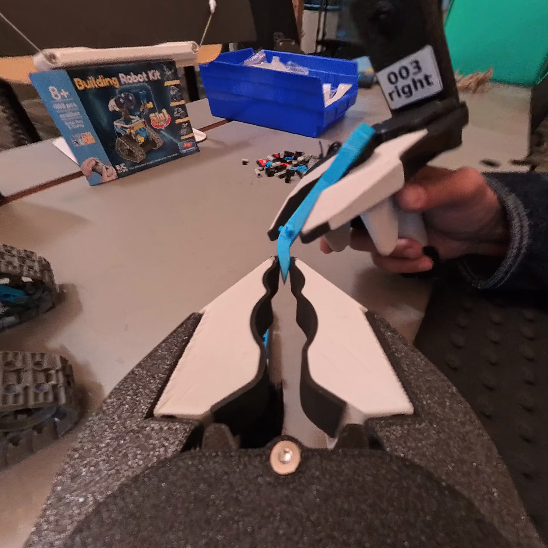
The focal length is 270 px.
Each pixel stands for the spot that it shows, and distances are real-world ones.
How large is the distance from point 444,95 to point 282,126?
437mm

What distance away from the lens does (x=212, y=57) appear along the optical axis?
464 millimetres

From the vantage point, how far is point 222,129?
1.905 ft

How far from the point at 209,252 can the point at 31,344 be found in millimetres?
166

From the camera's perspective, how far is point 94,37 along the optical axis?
0.36 metres

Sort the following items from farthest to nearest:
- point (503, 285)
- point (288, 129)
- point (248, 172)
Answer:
point (288, 129) → point (248, 172) → point (503, 285)

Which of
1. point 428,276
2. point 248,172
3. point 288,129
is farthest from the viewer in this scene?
point 288,129

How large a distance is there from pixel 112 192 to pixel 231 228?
7.53 inches

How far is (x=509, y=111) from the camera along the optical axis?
2.391ft

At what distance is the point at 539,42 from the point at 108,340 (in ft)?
4.96

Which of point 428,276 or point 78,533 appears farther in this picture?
point 428,276

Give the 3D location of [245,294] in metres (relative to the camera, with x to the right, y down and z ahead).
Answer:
(-0.011, 0.008, 0.104)

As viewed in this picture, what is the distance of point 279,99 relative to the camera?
0.54 metres

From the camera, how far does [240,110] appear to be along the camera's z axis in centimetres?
59.5

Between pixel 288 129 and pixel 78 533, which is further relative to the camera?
pixel 288 129

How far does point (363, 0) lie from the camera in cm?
16.7

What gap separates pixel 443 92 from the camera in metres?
0.19

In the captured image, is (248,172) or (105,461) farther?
(248,172)

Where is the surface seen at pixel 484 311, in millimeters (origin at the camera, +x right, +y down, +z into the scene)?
(182, 33, 216)

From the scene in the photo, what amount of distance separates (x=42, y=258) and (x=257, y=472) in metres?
0.28

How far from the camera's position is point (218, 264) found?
0.29 m

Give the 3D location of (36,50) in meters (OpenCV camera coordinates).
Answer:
(-0.271, -0.256, 0.336)
